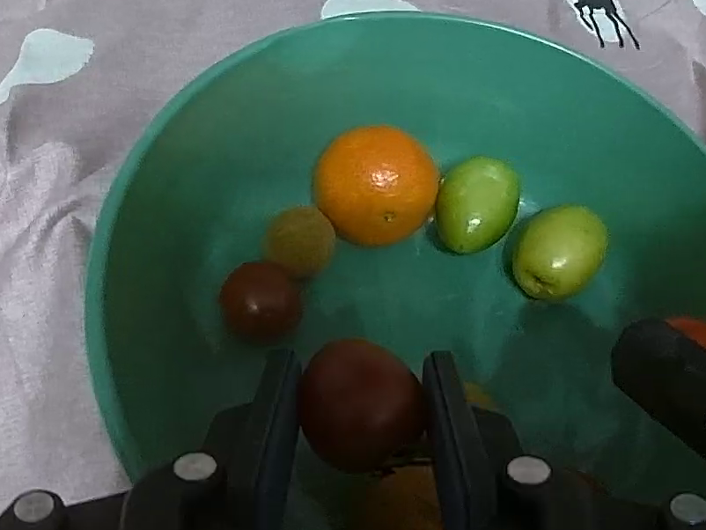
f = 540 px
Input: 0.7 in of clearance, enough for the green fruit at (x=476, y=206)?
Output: no
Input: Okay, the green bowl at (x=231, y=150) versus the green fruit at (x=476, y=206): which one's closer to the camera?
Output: the green bowl
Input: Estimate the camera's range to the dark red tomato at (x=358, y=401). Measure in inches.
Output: 4 in
